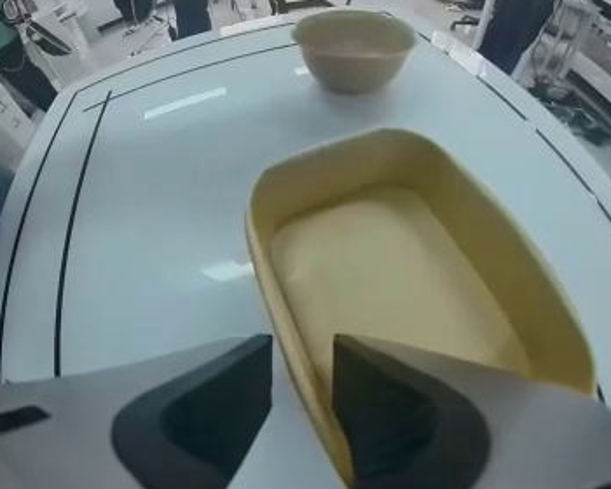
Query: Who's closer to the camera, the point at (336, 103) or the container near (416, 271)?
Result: the container near (416, 271)
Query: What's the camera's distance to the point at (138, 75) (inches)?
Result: 10.5 inches
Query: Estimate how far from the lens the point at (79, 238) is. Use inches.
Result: 6.6 inches
